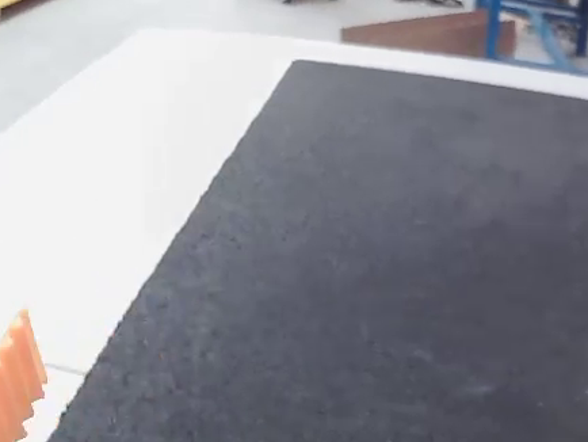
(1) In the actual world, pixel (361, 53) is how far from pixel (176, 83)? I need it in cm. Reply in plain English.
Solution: The straight-line distance between pixel (361, 53) and pixel (176, 83) is 29.6 cm.
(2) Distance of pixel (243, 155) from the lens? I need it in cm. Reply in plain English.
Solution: Pixel (243, 155) is at a depth of 68.5 cm.
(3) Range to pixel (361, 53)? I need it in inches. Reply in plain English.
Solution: In camera coordinates, pixel (361, 53) has a depth of 41.0 in.
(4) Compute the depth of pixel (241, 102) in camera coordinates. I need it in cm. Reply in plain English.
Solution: Pixel (241, 102) is at a depth of 82.5 cm.
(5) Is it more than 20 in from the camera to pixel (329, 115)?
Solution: Yes.
